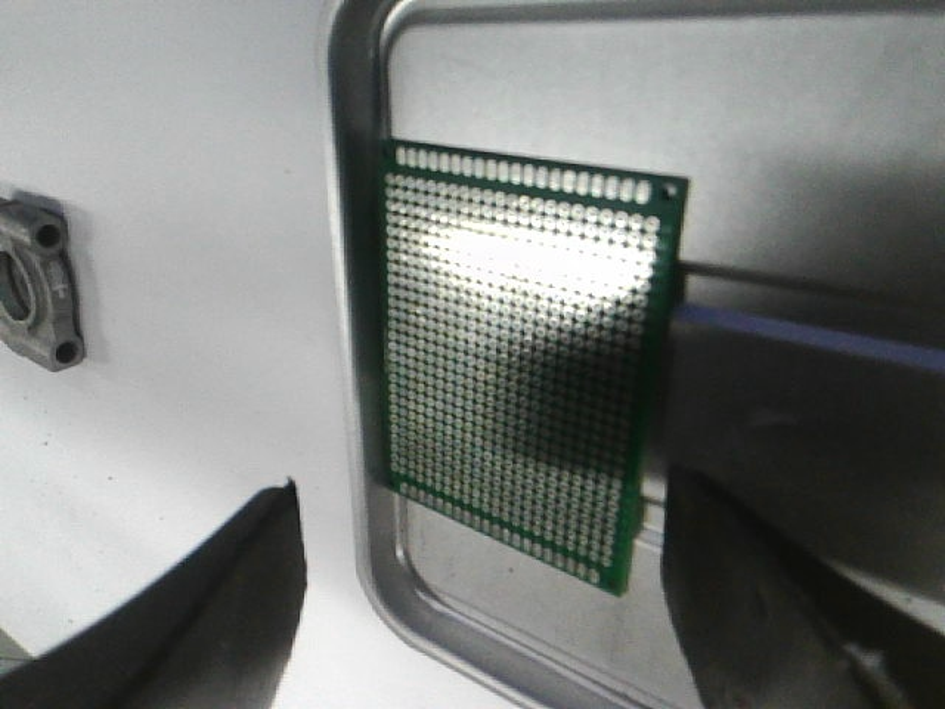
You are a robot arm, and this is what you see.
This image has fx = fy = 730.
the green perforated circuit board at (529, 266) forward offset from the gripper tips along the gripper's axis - 27 mm
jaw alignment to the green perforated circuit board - 8 mm right; 37 mm up
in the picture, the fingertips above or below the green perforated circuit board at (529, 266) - below
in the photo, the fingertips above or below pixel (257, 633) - above
